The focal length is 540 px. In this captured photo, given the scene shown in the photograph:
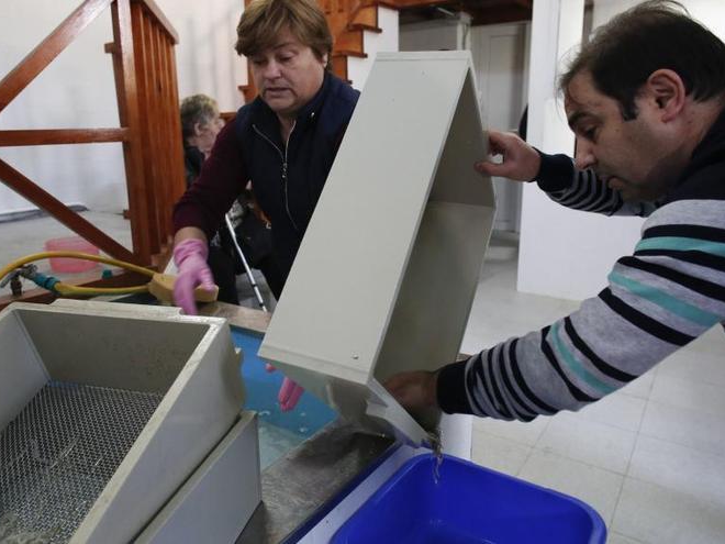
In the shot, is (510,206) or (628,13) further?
(510,206)

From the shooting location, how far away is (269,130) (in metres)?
1.30

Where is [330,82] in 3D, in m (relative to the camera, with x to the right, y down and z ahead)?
(-0.08, -0.44, 1.25)

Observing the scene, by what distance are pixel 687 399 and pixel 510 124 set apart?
364 cm

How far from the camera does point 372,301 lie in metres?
0.63

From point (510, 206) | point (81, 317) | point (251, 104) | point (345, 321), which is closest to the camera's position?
point (345, 321)

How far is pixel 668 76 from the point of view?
69cm

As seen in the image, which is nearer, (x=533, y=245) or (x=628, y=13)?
(x=628, y=13)

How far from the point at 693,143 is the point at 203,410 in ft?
2.33

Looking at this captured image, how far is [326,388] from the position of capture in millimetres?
699

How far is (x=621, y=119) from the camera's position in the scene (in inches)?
28.8

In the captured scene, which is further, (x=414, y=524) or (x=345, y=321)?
(x=414, y=524)

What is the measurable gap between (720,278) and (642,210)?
0.55 meters

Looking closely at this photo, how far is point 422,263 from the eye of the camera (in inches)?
40.0

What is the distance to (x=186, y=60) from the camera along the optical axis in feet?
13.9

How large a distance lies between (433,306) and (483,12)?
514 cm

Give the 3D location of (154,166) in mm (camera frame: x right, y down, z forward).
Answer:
(-900, -455, 2293)

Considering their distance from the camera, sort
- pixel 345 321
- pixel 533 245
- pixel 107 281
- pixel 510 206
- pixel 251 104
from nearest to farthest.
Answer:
pixel 345 321, pixel 251 104, pixel 107 281, pixel 533 245, pixel 510 206

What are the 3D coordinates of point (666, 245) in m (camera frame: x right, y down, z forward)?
(0.32, -0.03, 0.60)

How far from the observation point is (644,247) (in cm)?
62

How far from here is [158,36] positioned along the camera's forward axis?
100 inches

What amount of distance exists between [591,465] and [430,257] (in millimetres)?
1415

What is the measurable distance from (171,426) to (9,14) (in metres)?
4.28
